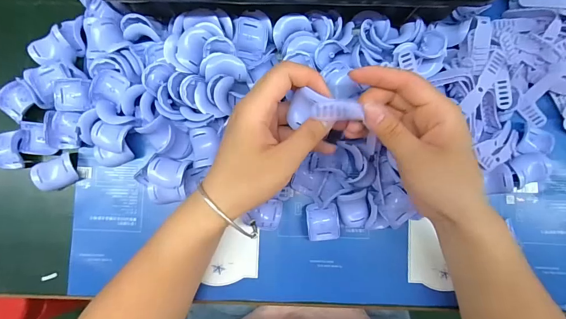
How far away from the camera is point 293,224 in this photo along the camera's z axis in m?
0.347

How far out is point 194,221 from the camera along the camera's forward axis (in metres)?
0.256

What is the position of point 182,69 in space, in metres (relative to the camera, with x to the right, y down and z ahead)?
(-0.094, -0.084, 0.316)

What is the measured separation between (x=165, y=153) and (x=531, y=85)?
377 mm

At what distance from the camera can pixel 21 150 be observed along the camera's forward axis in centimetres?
33.1

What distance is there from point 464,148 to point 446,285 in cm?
16.8

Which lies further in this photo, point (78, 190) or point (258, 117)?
point (78, 190)

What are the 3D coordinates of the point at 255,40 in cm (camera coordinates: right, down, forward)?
(-2.7, -11.8, 33.3)

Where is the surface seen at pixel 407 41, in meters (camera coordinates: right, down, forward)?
(0.123, -0.116, 0.333)

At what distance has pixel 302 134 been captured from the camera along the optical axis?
9.75 inches

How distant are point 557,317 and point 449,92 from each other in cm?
22.2

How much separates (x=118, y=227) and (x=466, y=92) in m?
0.365

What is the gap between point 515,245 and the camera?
10.64 inches

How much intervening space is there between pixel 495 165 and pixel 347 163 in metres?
0.143

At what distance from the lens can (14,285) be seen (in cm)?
33.5

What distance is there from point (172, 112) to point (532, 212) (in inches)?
14.92

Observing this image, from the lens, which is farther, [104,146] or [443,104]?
[104,146]

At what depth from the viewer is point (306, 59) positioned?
31.2 cm

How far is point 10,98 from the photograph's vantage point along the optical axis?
0.335 meters

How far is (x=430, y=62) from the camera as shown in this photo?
0.326m

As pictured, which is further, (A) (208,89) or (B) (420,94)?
(A) (208,89)
